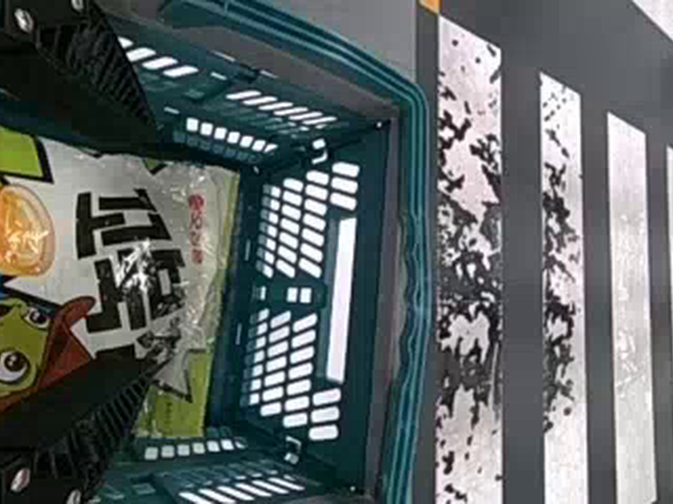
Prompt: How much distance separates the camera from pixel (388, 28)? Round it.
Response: 1.53 meters

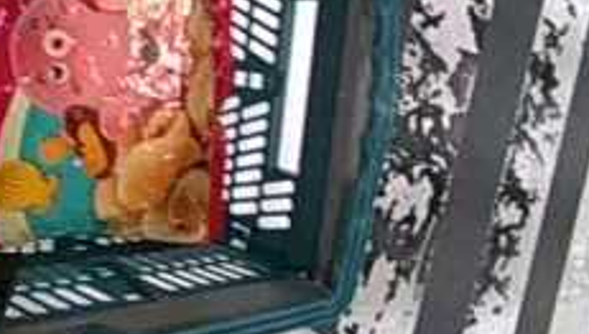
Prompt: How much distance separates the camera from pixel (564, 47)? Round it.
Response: 2.34 meters

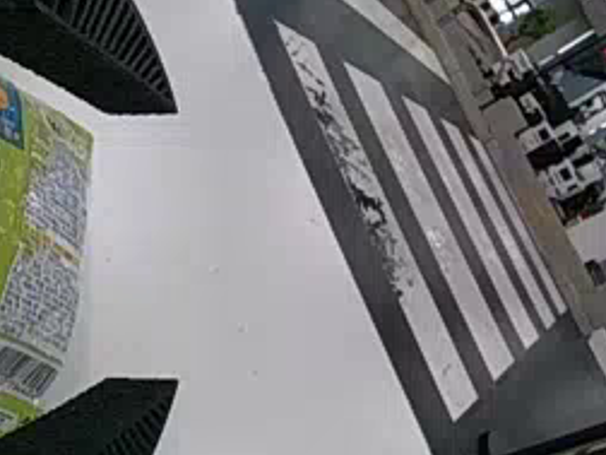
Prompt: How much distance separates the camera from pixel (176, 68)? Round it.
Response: 0.55 meters

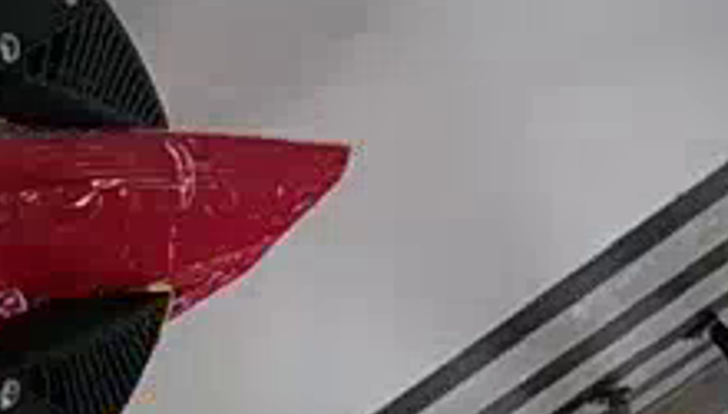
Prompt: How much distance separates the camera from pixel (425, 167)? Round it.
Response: 0.38 meters

